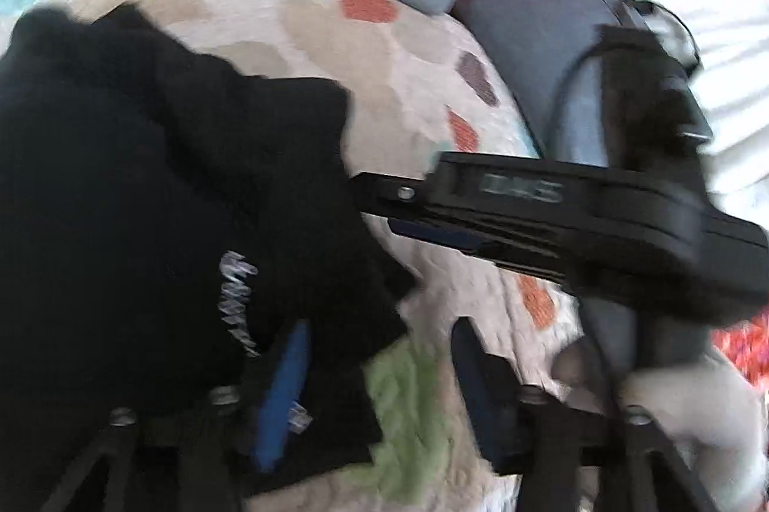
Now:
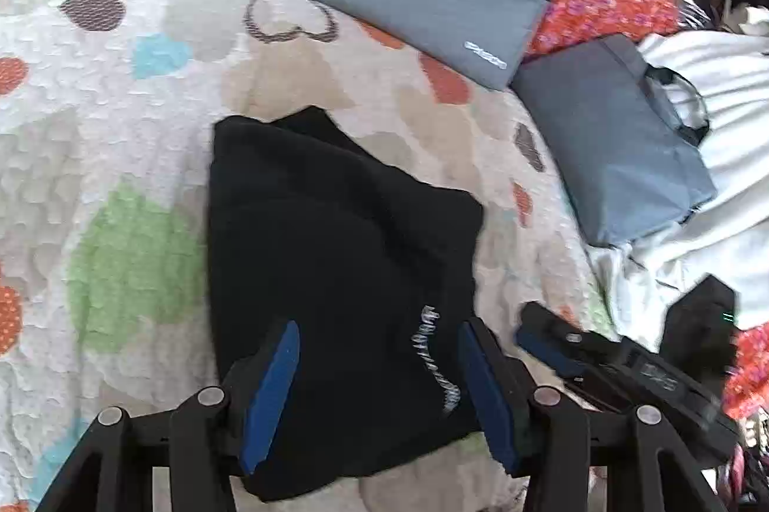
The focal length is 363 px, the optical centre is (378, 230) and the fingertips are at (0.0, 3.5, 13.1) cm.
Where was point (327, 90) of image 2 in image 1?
[181, 1]
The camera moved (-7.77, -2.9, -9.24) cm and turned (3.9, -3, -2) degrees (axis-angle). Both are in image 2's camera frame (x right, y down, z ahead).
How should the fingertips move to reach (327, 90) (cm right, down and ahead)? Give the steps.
Same point in image 1: (181, 1)
Lens distortion: too large to triangulate
Depth by eye: about 30.3 cm
Right of the camera: about -4.6 cm
Down from the camera: about -12.5 cm
Offset = (right, down, depth) - fingertips = (-4.6, -12.5, 30.3) - (0.0, 3.5, 13.1) = (-4.6, -16.0, 17.2) cm
Would closing now pinch that exact spot? no
